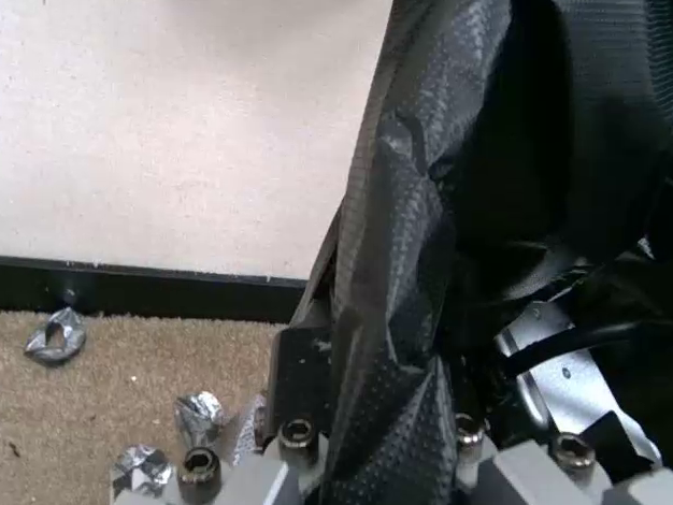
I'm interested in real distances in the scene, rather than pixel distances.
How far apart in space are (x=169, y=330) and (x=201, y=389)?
0.247 feet

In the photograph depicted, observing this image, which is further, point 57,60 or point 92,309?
point 92,309

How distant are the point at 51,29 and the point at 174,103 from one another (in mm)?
116

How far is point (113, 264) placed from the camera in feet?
1.92

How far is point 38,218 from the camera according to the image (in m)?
0.53

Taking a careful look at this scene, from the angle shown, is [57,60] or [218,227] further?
[218,227]

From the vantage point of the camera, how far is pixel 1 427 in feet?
1.60

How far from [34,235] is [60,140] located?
0.10 m

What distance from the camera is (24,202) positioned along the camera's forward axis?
0.52 metres

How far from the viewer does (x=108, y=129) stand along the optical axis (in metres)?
0.51

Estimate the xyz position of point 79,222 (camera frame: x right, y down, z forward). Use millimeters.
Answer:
(-277, -24, 549)

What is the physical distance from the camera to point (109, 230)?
563 millimetres

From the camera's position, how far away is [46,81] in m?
0.47

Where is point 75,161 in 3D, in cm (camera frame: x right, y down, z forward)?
(-26.2, -6.8, 51.4)

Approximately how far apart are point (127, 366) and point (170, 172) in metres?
0.17

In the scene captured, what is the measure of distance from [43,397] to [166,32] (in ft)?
1.00

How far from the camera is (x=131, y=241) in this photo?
576 millimetres

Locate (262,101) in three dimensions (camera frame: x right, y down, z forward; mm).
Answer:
(-76, -115, 534)

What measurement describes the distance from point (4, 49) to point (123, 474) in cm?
31.1

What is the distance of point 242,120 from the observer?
0.54m
